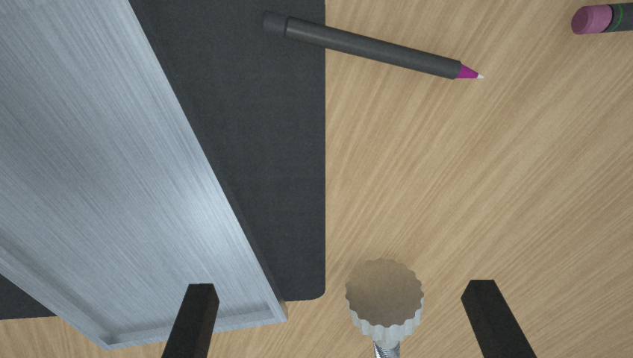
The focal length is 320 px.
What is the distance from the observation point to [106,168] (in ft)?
0.509

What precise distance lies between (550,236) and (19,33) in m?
0.297

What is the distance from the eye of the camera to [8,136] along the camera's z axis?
14.2cm

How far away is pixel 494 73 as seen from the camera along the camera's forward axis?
0.142 metres

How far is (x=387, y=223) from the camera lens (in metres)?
0.197

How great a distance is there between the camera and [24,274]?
193 millimetres

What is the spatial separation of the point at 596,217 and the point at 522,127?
0.102m

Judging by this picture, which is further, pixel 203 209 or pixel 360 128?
pixel 203 209

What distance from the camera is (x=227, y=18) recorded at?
4.77 inches

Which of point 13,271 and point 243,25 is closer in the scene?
point 243,25

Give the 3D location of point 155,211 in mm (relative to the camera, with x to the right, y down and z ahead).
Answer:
(-88, 18, 174)

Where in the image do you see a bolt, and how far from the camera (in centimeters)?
(384, 303), 19.2 centimeters

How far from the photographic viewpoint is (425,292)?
0.247m

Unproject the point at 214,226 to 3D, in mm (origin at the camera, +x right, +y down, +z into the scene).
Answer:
(-59, 27, 184)

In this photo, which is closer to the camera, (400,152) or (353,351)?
(400,152)

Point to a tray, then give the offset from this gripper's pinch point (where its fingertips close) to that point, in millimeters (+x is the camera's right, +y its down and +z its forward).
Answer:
(114,180), offset (-110, -39, 47)

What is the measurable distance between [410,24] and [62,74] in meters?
0.140

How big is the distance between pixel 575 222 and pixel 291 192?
18.5 cm

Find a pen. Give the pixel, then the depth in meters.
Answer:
[363, 46], 0.123 meters

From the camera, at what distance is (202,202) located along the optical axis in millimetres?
172
